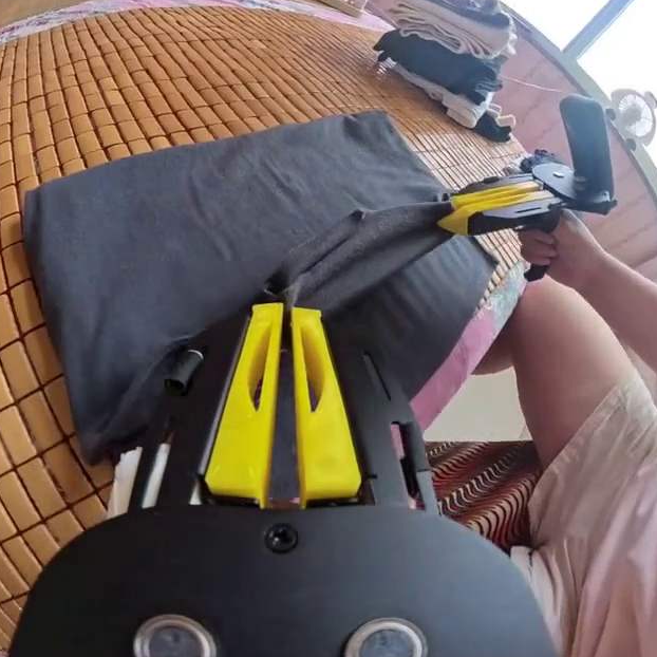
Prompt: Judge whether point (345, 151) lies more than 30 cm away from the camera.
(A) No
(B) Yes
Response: (B) Yes

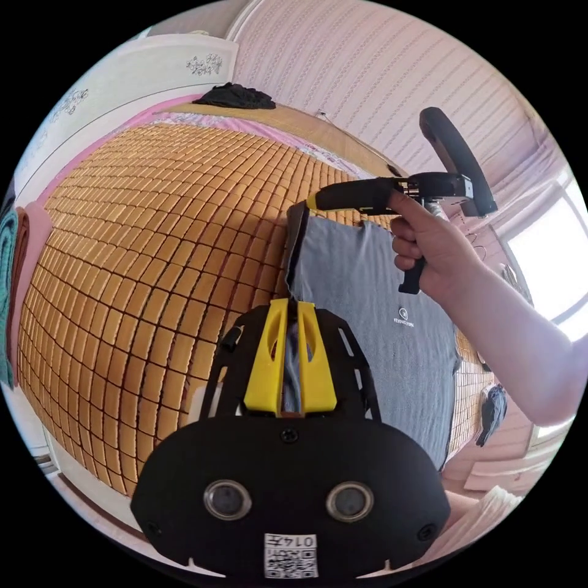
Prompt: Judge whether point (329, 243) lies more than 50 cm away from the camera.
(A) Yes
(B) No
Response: (B) No

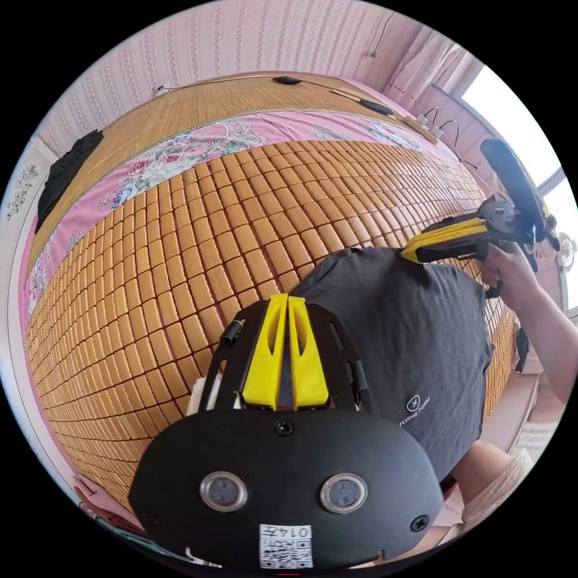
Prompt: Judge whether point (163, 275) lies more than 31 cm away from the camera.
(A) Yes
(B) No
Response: (B) No

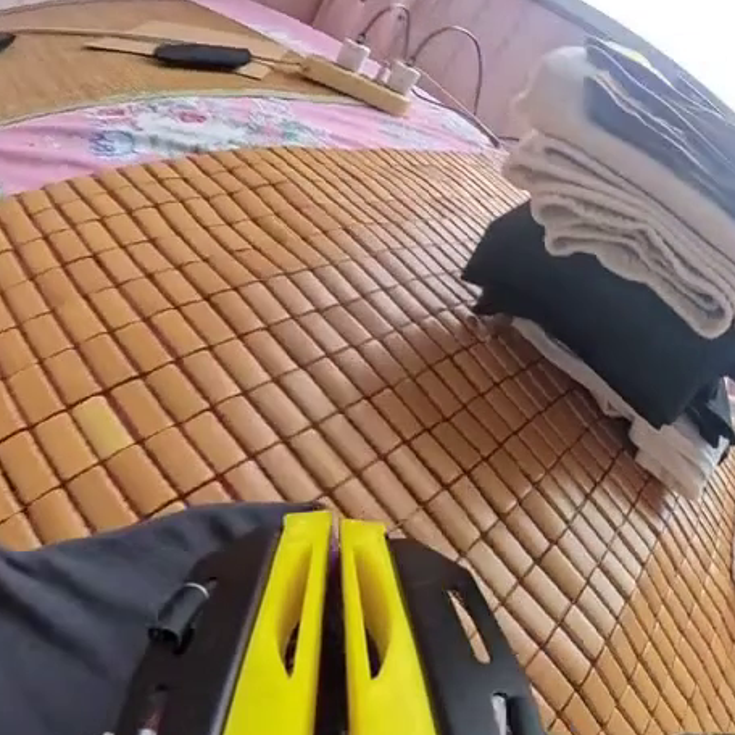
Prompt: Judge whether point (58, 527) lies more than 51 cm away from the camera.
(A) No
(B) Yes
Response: (A) No

